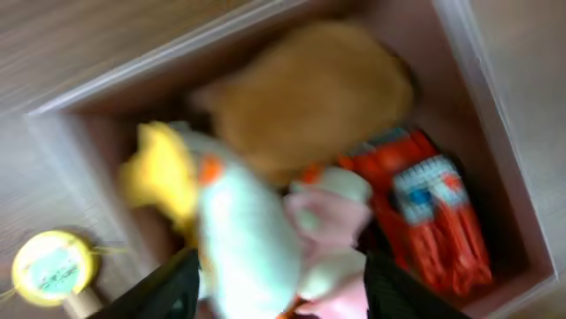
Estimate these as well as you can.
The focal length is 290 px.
Input: what depth is point (174, 192) at
1. 62.7 centimeters 2. 24.1 centimeters 3. 38.9 centimeters 4. 15.0 centimeters
Output: 4
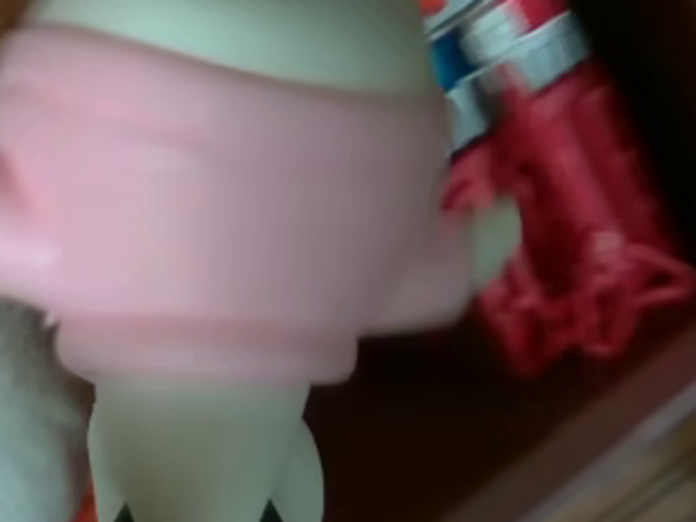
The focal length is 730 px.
Input: what depth is point (34, 284) at
1. 54.8 centimeters 2. 13.8 centimeters 3. 27.5 centimeters 4. 6.9 centimeters
Output: 4
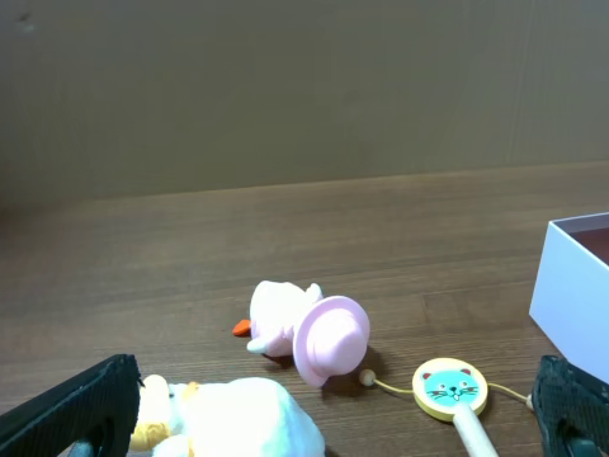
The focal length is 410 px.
Input: what depth is point (121, 180) at
1. 44.6 centimeters 2. 64.0 centimeters
Output: 2
